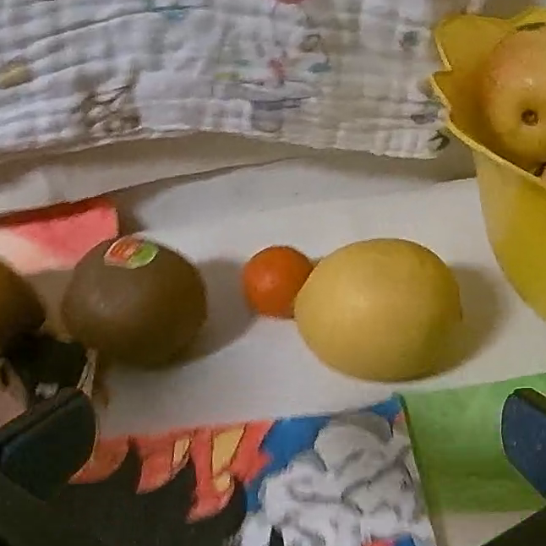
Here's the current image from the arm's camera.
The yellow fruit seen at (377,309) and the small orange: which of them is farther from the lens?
small orange

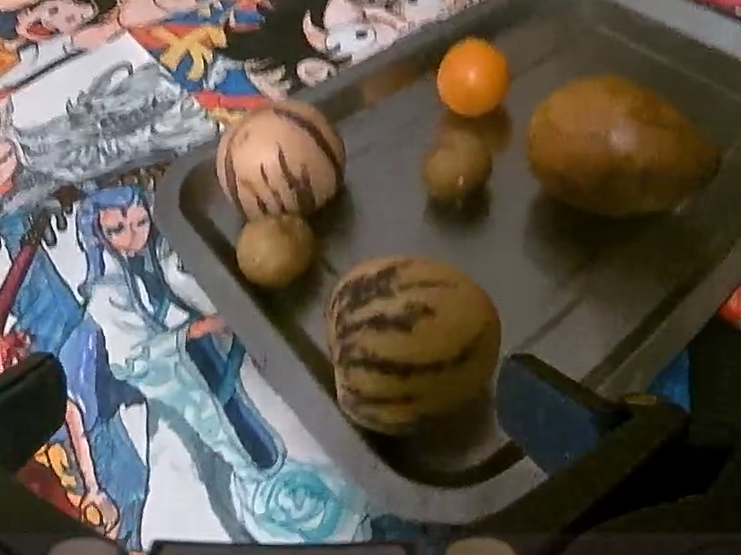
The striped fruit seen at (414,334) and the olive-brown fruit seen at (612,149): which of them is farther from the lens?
olive-brown fruit

